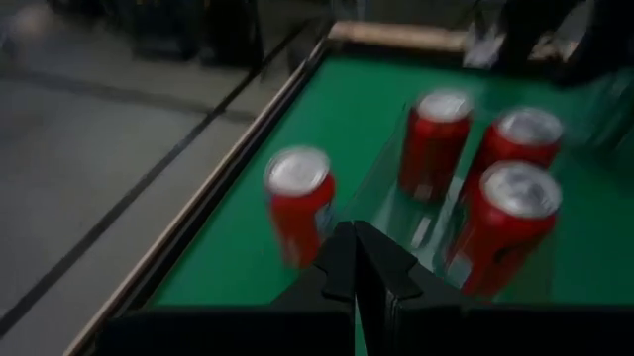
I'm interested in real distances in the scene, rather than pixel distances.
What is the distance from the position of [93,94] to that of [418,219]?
9.226 ft

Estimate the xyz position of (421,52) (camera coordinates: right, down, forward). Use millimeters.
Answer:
(212, -267, 663)

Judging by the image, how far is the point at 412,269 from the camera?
0.070 meters

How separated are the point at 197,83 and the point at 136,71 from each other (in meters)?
0.619

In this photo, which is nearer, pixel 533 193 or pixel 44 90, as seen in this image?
pixel 533 193

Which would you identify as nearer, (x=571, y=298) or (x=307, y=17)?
(x=571, y=298)

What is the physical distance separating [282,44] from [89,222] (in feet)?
6.574

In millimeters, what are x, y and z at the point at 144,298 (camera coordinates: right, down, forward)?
(-181, 121, 329)

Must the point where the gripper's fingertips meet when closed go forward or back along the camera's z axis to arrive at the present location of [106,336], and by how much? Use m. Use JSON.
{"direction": "back", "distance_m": 0.073}

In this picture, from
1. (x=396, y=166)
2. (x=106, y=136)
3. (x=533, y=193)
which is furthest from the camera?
(x=106, y=136)

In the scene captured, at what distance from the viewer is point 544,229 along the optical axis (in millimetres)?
234

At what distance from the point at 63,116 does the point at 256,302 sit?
8.599 feet

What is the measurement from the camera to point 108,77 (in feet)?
8.421

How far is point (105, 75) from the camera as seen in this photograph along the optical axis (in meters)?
2.596

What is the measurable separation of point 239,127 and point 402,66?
1.527 metres

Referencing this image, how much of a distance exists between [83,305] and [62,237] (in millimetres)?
427

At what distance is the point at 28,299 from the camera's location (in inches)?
50.72

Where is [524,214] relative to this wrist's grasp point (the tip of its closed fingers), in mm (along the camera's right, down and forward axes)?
(138, 5, 120)

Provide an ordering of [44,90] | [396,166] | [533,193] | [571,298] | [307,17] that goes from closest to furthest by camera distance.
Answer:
1. [533,193]
2. [571,298]
3. [396,166]
4. [44,90]
5. [307,17]

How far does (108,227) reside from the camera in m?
1.514

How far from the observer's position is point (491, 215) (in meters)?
0.239

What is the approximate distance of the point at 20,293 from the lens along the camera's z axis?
1.309 meters

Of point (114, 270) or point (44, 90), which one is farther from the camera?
point (44, 90)

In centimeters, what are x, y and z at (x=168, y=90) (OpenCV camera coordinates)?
(-112.7, -67.9, 238.9)

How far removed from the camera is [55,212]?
5.263 feet

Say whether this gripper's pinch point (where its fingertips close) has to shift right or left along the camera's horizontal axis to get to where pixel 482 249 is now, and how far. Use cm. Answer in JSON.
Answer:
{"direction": "right", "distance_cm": 12.3}

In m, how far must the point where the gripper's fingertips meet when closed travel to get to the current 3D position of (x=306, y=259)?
0.228
